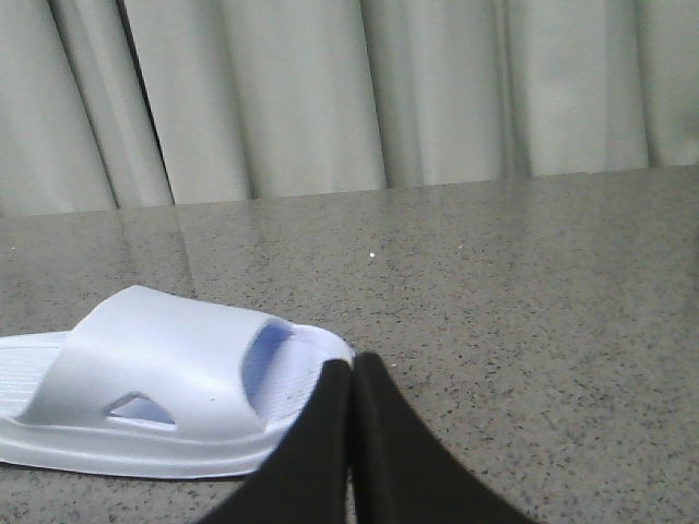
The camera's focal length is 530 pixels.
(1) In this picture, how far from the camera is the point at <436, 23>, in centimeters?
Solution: 56.9 cm.
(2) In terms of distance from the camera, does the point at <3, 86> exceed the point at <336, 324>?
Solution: Yes.
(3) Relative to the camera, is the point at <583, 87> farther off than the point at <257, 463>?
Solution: Yes.
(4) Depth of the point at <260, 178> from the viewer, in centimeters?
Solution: 66.5 cm.
